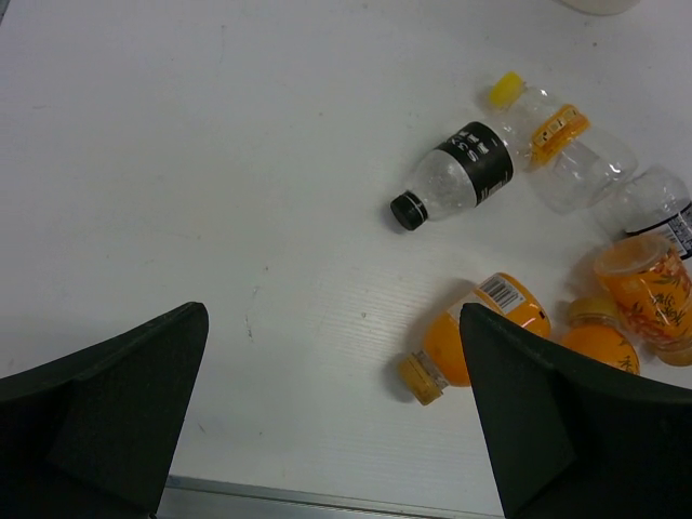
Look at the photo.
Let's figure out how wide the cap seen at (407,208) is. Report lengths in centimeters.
About 2.6 centimeters.

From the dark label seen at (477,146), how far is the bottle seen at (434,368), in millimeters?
That's roughly 182 millimeters.

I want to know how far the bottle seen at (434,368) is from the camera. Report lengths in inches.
The camera is 12.7 inches from the bottle seen at (434,368).

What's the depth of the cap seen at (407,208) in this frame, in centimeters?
Roughly 35.2 centimeters from the viewpoint.

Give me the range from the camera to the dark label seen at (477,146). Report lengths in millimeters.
It's 346 millimeters away.

